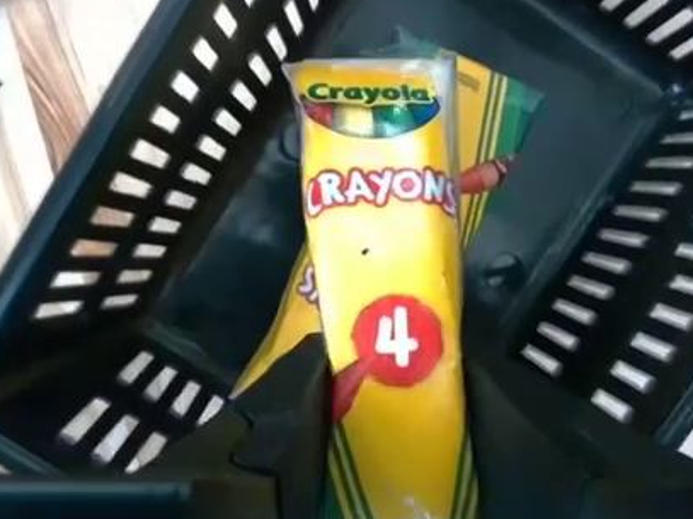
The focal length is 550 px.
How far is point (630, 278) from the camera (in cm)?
12.3
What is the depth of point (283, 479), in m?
0.062
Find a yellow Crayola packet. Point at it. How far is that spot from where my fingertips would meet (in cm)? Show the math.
Where the fingertips would meet: pixel (387, 367), depth ≈ 11.0 cm
Yellow Crayola packet: pixel (375, 104), depth ≈ 10.4 cm
Forward = object depth - fingertip depth = 10.4 - 11.0 = -0.6 cm
Right of the fingertips ≈ -0.3 cm
Down from the fingertips ≈ -5.0 cm
Distance = √(forward² + right² + down²) = √((-0.6)² + (-0.3)² + (-5.0)²) = 5.0 cm
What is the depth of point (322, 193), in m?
0.100
